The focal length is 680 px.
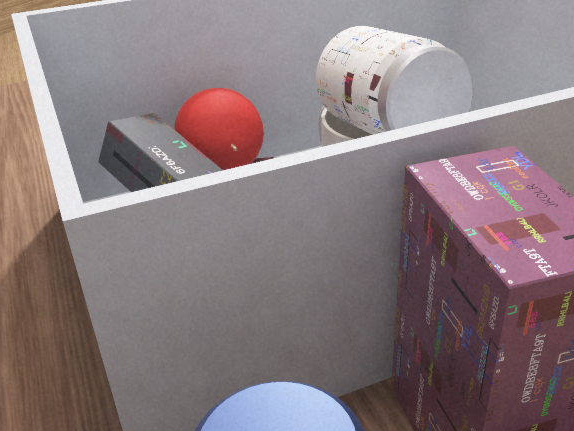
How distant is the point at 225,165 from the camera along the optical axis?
0.541 m

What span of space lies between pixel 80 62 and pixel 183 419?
30.7cm

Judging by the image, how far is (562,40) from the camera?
0.525 meters

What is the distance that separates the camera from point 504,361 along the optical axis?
0.894ft

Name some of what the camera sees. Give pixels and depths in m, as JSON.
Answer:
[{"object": "jar", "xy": [391, 80], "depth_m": 0.431}, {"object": "box", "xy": [504, 326], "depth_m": 0.260}]

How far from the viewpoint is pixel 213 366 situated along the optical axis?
358 millimetres

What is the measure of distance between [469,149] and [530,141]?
1.59 inches

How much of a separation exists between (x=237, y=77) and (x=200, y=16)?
6.4 centimetres

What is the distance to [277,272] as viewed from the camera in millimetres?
341

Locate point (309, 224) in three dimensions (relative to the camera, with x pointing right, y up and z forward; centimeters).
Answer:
(1.1, -0.4, 33.3)

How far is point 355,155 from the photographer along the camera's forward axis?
322 millimetres

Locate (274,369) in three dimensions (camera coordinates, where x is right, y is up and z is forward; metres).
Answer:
(-0.007, -0.086, 0.378)

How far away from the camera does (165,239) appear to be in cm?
30.5

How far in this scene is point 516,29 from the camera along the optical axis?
1.877 ft
